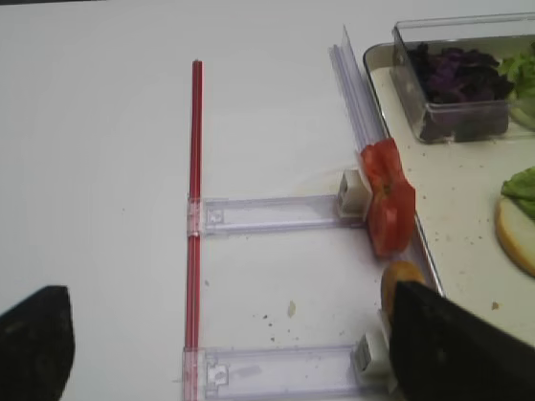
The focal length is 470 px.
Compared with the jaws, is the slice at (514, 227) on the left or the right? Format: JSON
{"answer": "right"}
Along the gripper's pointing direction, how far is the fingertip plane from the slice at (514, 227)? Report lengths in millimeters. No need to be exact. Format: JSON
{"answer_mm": 244}
